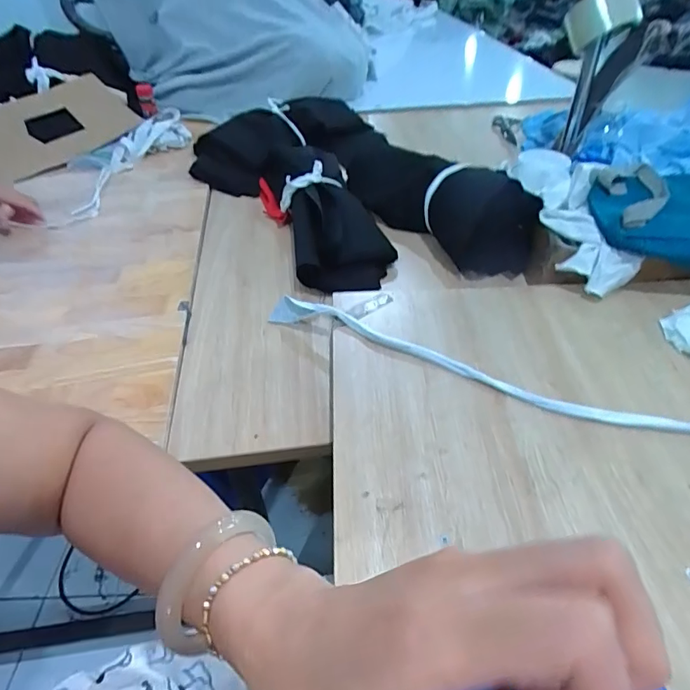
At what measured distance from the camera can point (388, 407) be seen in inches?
20.87

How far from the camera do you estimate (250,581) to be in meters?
0.21

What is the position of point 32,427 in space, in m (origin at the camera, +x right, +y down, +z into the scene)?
(-0.182, 0.048, 0.271)

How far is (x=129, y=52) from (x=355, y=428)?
2012mm

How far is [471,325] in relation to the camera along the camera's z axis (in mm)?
641

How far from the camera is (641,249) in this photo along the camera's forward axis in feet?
2.07

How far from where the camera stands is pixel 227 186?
1.04 metres

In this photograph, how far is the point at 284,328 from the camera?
0.70 metres

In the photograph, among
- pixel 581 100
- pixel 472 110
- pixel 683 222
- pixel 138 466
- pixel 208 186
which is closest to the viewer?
pixel 138 466

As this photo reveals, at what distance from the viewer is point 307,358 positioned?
25.66 inches

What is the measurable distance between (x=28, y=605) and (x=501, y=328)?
125.1cm

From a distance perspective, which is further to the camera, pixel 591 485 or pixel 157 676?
pixel 591 485

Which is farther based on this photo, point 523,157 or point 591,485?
point 523,157

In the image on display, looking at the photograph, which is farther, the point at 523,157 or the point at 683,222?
the point at 523,157

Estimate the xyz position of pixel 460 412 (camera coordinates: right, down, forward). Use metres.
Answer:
(0.128, 0.074, 0.515)

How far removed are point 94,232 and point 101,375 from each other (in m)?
0.45

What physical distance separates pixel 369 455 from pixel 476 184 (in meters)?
0.51

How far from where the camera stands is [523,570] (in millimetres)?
133

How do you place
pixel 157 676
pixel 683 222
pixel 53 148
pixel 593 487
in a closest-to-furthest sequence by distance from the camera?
pixel 157 676 < pixel 593 487 < pixel 683 222 < pixel 53 148

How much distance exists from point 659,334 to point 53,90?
1465mm

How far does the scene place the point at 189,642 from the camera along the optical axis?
0.23 m

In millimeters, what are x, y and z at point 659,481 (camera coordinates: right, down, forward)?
(307, 133, 452)

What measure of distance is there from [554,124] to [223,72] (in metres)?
0.91
